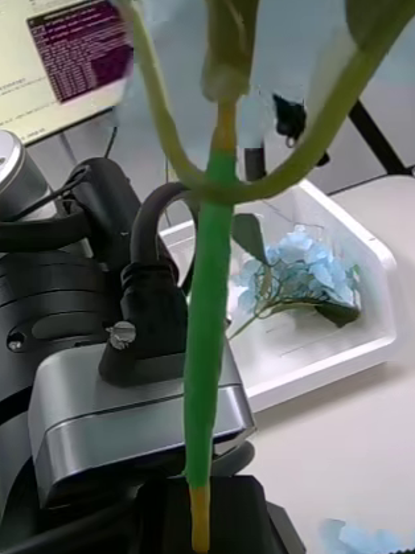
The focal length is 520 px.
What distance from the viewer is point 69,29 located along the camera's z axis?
1504mm

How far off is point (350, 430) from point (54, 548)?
42.7cm

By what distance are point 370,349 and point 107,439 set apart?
469mm

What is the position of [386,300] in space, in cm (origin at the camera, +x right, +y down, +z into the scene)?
(17.9, 2.3, 53.0)

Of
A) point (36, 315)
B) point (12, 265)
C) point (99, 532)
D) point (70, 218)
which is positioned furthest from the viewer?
point (70, 218)

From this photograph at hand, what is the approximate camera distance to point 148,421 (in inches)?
4.11

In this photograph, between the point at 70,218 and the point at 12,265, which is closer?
the point at 12,265

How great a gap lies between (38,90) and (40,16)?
21.3 centimetres

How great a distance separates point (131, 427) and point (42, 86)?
163.1 cm

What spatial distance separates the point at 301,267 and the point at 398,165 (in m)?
0.694

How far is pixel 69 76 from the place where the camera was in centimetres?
156.1

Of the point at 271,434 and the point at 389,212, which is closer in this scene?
the point at 271,434

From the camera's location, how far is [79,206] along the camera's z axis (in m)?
0.262

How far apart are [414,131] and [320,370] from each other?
75.84 inches

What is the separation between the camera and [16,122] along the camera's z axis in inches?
60.48

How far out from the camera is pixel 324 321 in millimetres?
630

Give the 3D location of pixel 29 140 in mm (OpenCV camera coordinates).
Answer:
(-556, -427, 1578)

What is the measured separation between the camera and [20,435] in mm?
159

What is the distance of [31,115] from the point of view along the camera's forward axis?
5.087 ft

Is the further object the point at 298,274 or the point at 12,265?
the point at 298,274

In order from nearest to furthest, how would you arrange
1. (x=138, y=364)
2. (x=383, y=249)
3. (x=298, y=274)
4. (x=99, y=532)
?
(x=138, y=364) < (x=99, y=532) < (x=383, y=249) < (x=298, y=274)

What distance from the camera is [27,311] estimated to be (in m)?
0.196

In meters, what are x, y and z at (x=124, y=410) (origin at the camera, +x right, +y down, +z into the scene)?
(-0.016, 0.026, 0.103)
